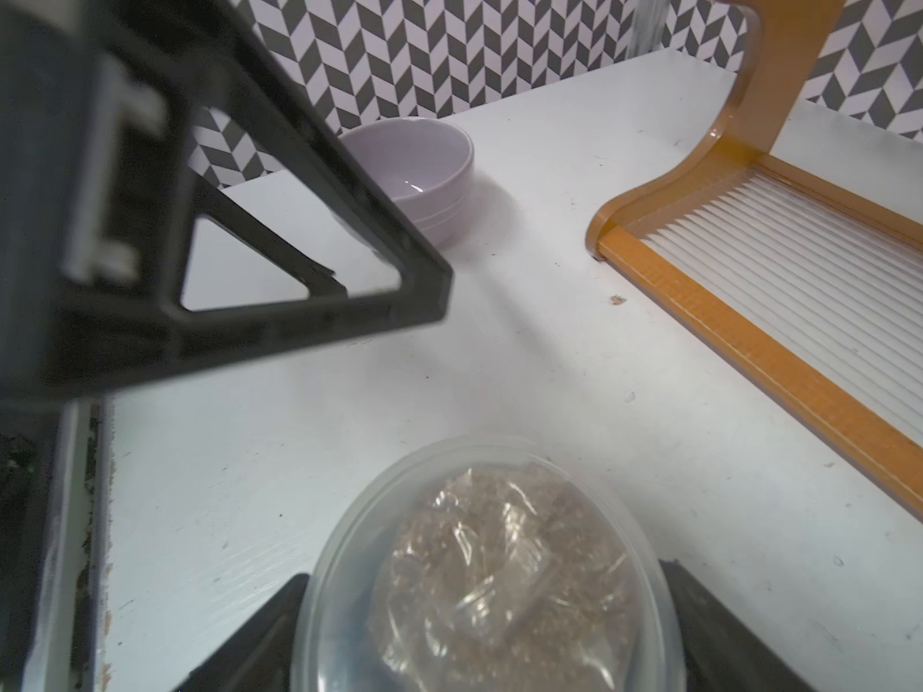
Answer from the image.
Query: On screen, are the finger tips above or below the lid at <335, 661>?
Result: Above.
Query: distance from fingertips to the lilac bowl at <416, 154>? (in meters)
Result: 0.312m.
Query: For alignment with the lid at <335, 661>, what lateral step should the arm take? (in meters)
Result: Left by 0.030m.
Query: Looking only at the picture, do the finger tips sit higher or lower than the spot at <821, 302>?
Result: Lower.
